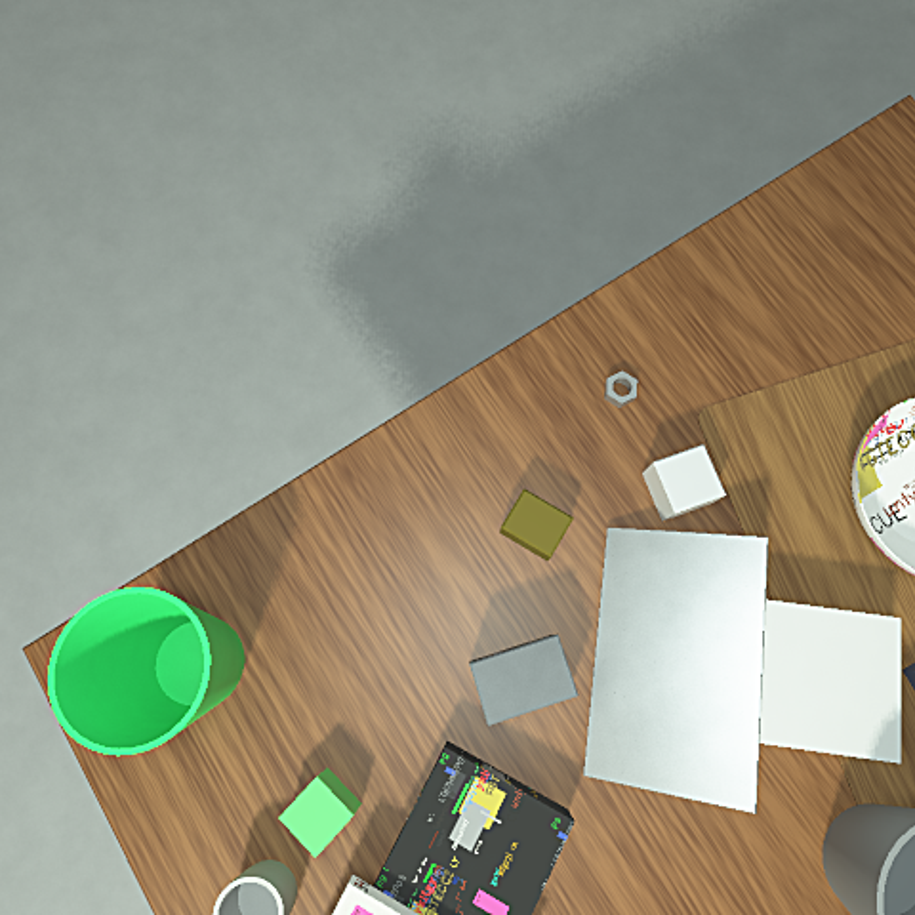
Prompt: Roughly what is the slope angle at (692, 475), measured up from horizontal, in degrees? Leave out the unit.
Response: 0

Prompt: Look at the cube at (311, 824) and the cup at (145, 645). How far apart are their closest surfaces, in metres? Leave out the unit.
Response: 0.07

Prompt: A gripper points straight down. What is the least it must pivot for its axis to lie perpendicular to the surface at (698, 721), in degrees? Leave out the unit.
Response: 25

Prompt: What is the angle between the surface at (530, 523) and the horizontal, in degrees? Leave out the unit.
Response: 0

